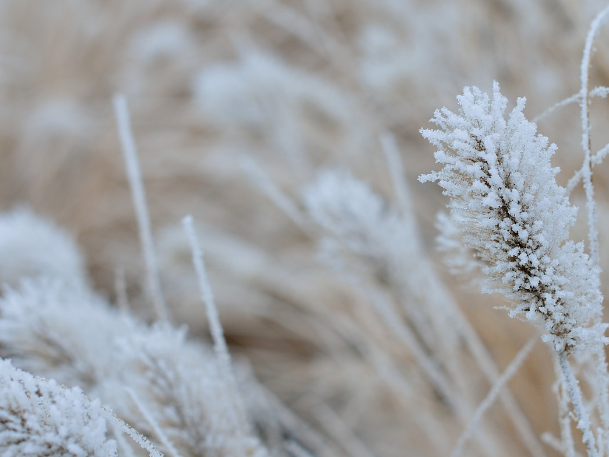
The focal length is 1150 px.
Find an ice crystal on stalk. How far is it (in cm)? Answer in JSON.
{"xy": [517, 216], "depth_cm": 28.4}
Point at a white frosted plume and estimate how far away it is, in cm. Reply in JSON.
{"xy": [131, 375], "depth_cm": 35.9}
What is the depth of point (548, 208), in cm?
28.4
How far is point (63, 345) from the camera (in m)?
0.38
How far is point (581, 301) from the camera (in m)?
0.29
